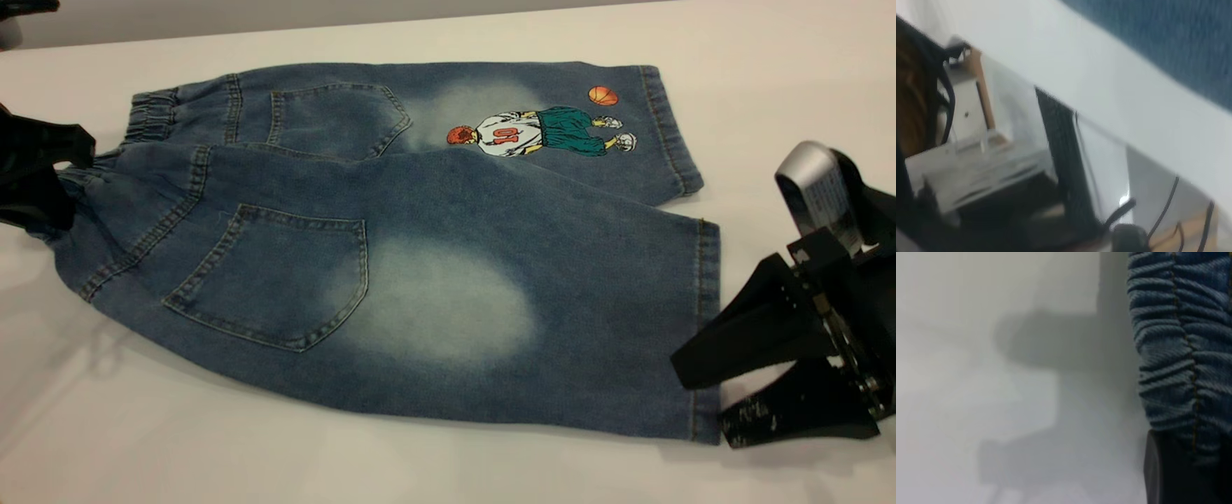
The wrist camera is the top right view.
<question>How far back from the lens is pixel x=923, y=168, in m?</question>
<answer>~1.411 m</answer>
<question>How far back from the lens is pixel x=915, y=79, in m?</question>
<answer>~1.920 m</answer>
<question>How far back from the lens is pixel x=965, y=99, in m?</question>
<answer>~3.138 m</answer>
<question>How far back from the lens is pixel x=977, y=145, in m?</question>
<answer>~1.544 m</answer>
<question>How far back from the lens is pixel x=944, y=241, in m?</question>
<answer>~0.438 m</answer>
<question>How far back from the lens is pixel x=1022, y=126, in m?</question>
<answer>~1.374 m</answer>
